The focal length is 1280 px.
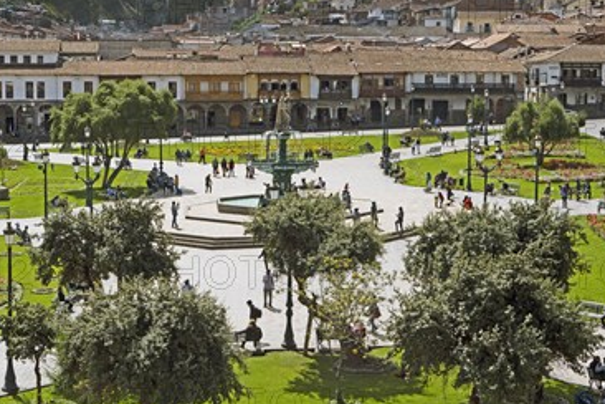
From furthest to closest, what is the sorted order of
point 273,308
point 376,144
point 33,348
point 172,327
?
point 376,144, point 273,308, point 33,348, point 172,327

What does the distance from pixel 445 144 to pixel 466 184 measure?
17.2m

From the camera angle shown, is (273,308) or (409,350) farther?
(273,308)

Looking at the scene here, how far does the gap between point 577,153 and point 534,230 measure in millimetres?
37667

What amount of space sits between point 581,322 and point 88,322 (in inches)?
293

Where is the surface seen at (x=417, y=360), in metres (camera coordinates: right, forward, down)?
(1.73, 19.35, 2.37)

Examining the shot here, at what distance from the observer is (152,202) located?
29463 millimetres

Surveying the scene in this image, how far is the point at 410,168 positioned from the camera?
60467 millimetres

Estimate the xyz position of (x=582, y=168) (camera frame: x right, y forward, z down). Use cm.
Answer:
(1236, 5670, -150)

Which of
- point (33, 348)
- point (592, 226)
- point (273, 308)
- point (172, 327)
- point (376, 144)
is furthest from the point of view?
point (376, 144)

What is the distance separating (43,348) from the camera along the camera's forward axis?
22.9 meters

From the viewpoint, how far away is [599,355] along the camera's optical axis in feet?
87.4

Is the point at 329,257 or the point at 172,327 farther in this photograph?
the point at 329,257

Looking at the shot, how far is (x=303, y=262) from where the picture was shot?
89.5 feet

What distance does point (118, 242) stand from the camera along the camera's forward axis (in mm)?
26660

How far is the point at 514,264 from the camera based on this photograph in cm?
1993

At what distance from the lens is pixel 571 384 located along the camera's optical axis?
24685 mm

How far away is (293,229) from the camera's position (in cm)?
2723

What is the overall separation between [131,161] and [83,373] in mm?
47716

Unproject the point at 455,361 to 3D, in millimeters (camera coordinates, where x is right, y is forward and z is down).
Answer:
(2280, 19194, 2379)

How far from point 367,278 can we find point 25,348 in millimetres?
6470

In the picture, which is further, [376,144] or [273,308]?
[376,144]

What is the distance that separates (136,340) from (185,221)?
1047 inches
